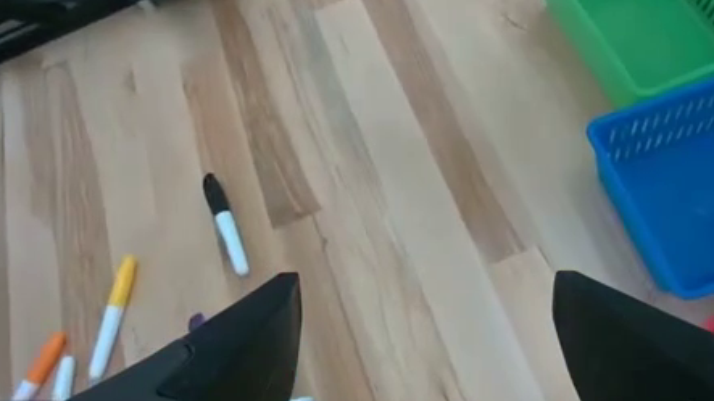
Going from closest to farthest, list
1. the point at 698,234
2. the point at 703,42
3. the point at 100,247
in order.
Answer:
the point at 698,234 → the point at 703,42 → the point at 100,247

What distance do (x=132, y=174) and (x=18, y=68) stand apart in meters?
0.201

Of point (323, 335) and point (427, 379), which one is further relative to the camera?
point (323, 335)

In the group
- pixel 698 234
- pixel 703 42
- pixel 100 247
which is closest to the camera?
pixel 698 234

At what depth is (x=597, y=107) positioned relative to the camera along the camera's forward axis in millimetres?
369

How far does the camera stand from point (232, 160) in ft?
1.392

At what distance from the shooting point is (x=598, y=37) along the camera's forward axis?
1.093 feet

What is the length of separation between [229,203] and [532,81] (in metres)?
0.249

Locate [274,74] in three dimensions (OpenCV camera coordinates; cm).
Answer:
(-7.0, -10.7, 44.8)

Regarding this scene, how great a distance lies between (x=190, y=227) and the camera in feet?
1.342

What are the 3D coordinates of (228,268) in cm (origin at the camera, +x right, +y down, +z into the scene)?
(-9.5, 5.0, 38.9)

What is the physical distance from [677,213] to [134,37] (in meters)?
0.482

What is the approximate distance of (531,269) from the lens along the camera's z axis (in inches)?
13.32

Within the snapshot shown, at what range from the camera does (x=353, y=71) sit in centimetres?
43.0

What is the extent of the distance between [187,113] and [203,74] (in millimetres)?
40

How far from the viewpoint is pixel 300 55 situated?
0.449 meters

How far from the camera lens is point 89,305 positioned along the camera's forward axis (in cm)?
40.3

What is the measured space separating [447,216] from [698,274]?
16.0cm

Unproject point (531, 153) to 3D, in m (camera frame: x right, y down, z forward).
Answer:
(0.124, -0.033, 0.368)

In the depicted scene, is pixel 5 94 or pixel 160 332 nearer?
pixel 160 332

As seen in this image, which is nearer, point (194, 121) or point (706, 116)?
point (706, 116)

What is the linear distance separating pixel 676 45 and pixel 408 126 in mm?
203

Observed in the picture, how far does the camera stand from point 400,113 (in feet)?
1.328
